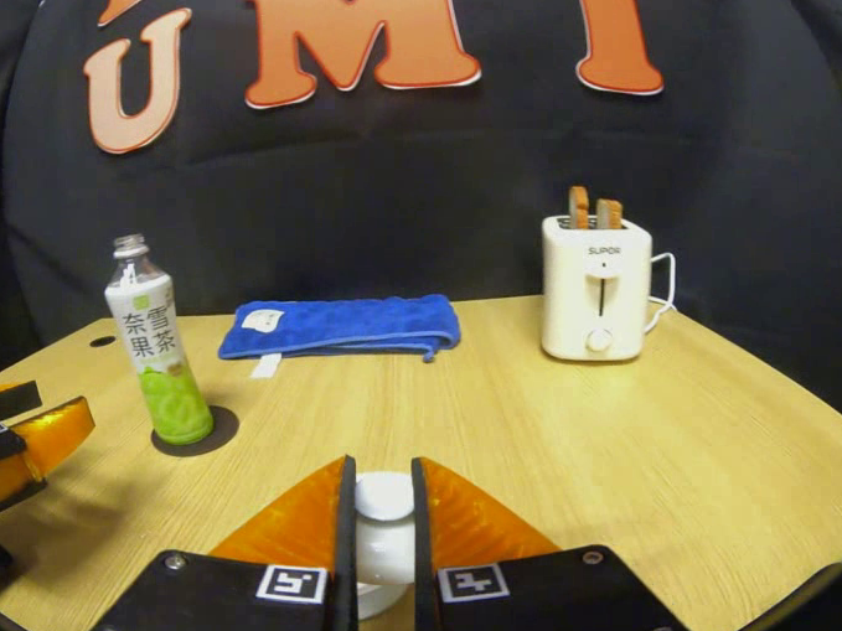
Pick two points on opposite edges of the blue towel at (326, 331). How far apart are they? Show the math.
Real span ≈ 33.8 cm
Opposite edges: (226, 336), (458, 326)
Span in the image = √((458 − 226)² + (336 − 326)²) = 232 px
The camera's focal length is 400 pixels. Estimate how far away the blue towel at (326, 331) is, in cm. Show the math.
Depth = focal length × real span ÷ span in the image = 400 × 33.8 ÷ 232 = 58.3 cm
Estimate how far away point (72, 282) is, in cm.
67.0
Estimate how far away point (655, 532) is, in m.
0.154
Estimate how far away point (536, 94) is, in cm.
52.6
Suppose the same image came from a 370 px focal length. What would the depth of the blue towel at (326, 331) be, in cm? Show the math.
Depth = focal length × real span ÷ span in the image = 370 × 33.8 ÷ 232 = 53.9 cm
